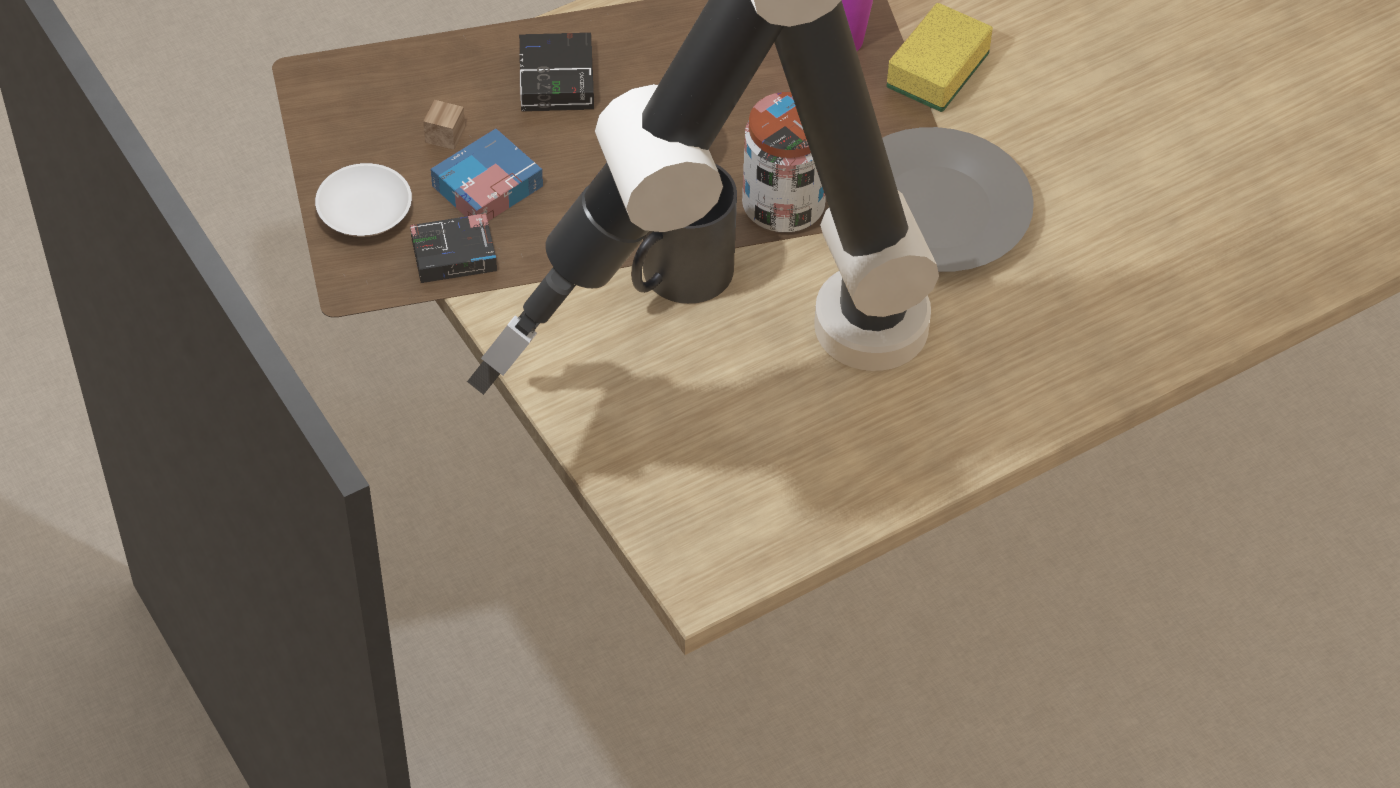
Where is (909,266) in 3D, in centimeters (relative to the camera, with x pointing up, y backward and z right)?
(11.5, -247.8, 18.9)

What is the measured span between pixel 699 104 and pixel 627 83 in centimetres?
59.2

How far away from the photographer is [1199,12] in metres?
2.875

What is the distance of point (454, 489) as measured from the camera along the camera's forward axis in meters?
3.294

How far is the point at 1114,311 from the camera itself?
103.48 inches

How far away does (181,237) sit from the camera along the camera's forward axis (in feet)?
6.861

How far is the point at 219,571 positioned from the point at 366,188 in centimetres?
40.4

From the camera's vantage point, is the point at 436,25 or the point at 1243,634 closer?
the point at 1243,634

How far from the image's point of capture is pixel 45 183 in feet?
8.338

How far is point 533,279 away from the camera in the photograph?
263.9cm

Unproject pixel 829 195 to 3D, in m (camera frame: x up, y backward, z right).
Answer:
(0.174, -2.416, 0.114)

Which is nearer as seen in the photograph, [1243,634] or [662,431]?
[662,431]

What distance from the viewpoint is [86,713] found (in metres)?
3.099

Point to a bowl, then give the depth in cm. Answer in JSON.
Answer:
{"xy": [363, 199], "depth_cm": 269.2}

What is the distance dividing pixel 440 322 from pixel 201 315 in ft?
4.315

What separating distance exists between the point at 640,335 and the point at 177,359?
1.576ft

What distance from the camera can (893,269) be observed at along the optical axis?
2.474 meters

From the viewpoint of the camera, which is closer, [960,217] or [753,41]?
[753,41]
